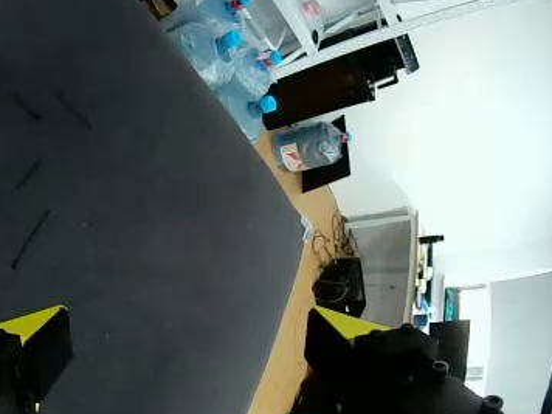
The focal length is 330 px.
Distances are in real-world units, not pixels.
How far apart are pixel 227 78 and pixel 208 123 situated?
2.640 feet

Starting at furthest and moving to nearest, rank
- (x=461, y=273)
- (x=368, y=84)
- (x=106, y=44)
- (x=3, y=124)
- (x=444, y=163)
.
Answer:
(x=461, y=273), (x=444, y=163), (x=368, y=84), (x=106, y=44), (x=3, y=124)

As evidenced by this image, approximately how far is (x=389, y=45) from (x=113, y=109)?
166.8cm

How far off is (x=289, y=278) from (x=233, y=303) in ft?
0.48

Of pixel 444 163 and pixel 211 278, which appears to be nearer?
pixel 211 278

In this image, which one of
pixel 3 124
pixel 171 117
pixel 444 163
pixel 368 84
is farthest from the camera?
pixel 444 163

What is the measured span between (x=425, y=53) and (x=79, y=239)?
1942mm

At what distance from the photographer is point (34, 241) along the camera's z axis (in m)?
0.21

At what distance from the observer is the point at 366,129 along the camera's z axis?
2.09 m

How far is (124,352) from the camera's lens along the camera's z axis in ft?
0.86

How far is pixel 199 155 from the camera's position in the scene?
38.7 cm

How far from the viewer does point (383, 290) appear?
2805 mm

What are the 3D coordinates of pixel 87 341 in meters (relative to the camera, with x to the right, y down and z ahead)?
(-0.157, 0.122, 0.234)

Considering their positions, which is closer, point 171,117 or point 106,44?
point 106,44

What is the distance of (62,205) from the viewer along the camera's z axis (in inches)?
9.16

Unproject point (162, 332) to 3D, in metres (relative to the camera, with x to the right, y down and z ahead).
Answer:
(-0.112, 0.131, 0.305)

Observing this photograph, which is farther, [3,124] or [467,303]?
[467,303]

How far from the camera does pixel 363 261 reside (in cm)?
296.5

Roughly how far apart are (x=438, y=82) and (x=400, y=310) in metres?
1.83

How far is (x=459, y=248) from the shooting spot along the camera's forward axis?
8.164 ft

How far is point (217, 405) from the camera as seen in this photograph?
0.36 m

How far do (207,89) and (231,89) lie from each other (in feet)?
2.58

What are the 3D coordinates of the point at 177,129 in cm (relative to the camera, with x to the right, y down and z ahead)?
(-11.3, -9.1, 36.2)
